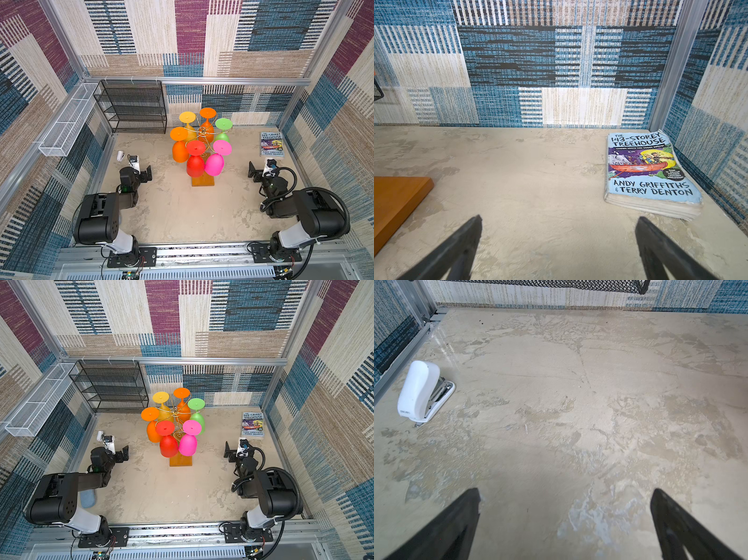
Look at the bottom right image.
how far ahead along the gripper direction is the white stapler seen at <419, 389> 4.2 inches
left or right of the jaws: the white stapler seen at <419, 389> left
